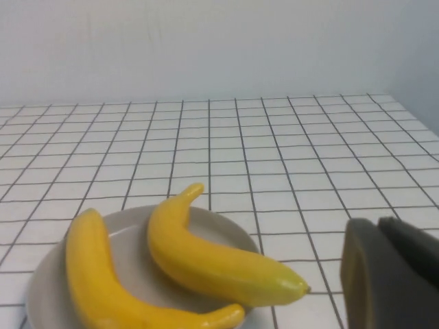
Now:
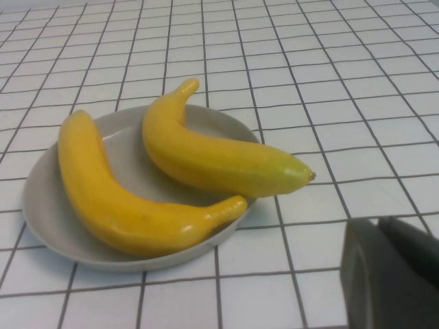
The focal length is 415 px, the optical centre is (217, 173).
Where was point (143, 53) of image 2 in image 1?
[152, 153]
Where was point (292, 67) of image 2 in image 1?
[290, 174]
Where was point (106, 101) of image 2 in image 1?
[115, 197]
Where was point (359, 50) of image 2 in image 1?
[351, 162]
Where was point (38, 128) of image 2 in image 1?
[48, 221]
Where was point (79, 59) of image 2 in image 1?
[93, 156]
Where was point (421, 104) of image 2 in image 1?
[411, 217]
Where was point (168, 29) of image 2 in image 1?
[177, 132]
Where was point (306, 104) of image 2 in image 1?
[303, 211]
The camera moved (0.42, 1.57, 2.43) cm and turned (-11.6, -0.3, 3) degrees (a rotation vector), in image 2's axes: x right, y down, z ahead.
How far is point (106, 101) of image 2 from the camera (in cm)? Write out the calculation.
In image 1: (115, 197)
Lens distortion: small
With the camera's turn undone = (115, 197) rotated by (11.6, 0.3, -3) degrees = (116, 118)
Shift in y = 118 - 101 = 17 px
Pixels from centre = 118 - 173 = -55 px
Depth = (focal length × move down - pixels from centre × move ahead) / shift = (415 × 1.57 - (-55) × 2.43) / 17 = (651.55 - (-133.65)) / 17 = 785.2 / 17 = 46.2 cm
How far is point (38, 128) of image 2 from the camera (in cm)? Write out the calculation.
In image 1: (48, 221)
Lens distortion: small
With the camera's turn undone = (48, 221) rotated by (11.6, 0.3, -3) degrees = (52, 145)
Shift in y = 145 - 128 = 17 px
Pixels from centre = 145 - 173 = -28 px
Depth = (focal length × move down - pixels from centre × move ahead) / shift = (415 × 1.57 - (-28) × 2.43) / 17 = (651.55 - (-68.04)) / 17 = 719.59 / 17 = 42.3 cm
